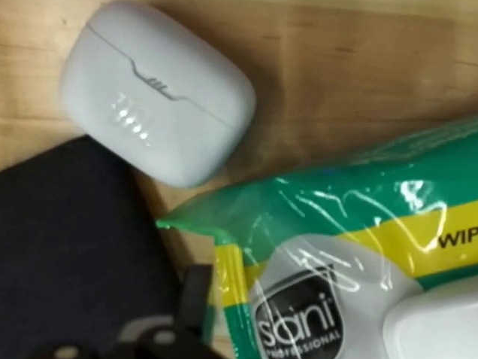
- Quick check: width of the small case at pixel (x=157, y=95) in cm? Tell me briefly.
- Best guess: 6.1 cm.
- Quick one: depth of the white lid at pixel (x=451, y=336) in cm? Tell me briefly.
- Somewhere near 15.6 cm.
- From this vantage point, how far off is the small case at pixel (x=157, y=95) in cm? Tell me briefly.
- 17.7 cm, roughly.
